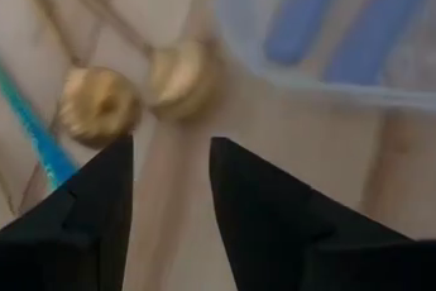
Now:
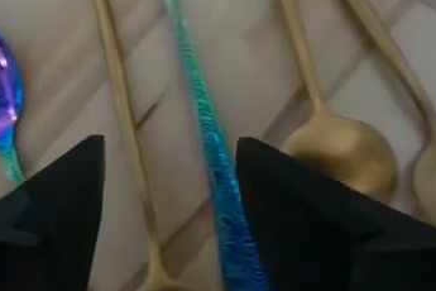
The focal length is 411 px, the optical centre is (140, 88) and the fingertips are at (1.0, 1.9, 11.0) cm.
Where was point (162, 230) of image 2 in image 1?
[18, 192]
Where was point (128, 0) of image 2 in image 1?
out of view
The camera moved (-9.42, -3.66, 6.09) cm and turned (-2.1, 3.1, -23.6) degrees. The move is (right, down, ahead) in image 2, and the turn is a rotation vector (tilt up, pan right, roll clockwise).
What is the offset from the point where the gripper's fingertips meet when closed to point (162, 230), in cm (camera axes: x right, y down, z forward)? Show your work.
In image 1: (18, 192)
Lens distortion: small
Corrected for the turn = (18, 192) rotated by (2.1, -3.1, 23.6) degrees = (-34, 116)
Shift in x = -34 - 162 = -196 px
Pixels from centre = -34 - 140 = -174 px
Depth = (focal length * move right - pixels from centre * move ahead) / shift = (411 * (-9.42) - (-174) * 6.09) / (-196) = (-3871.62 - (-1059.66)) / (-196) = -2811.96 / (-196) = 14.3 cm
Right of the camera = (x - centre x) * depth / focal length = (162 - 140) * 14.3 / 411 = 0.8 cm
Down from the camera = (y - centre y) * depth / focal length = (230 - 88) * 14.3 / 411 = 4.9 cm
From the fingertips = (right, down, depth) - fingertips = (0.8, 4.9, 14.3) - (1.0, 1.9, 11.0) = (-0.2, 3.0, 3.3) cm
Would the fingertips close on that exact spot? no
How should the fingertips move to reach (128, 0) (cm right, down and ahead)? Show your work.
In image 1: out of view, so can't triangulate
Depth: about 16.5 cm
Right of the camera = (x - centre x) * depth / focal length = (128 - 140) * 16.5 / 411 = -0.5 cm
Down from the camera = (y - centre y) * depth / focal length = (0 - 88) * 16.5 / 411 = -3.5 cm
From the fingertips = (right, down, depth) - fingertips = (-0.5, -3.5, 16.5) - (1.0, 1.9, 11.0) = (-1.5, -5.4, 5.5) cm
Would the fingertips close on that exact spot? no
